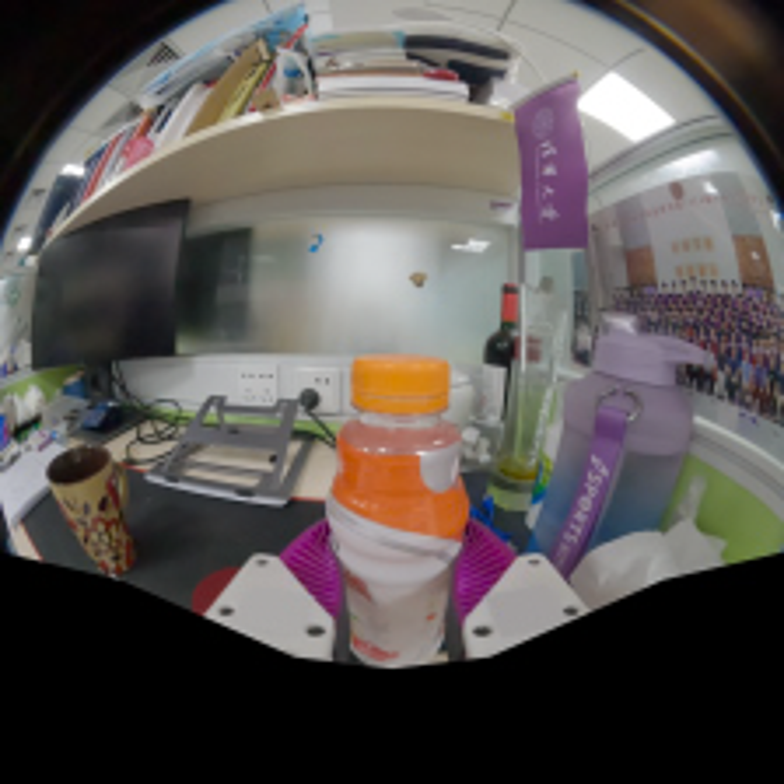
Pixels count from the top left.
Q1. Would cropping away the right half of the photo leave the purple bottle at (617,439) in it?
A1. no

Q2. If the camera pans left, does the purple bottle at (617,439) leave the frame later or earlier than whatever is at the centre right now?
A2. earlier

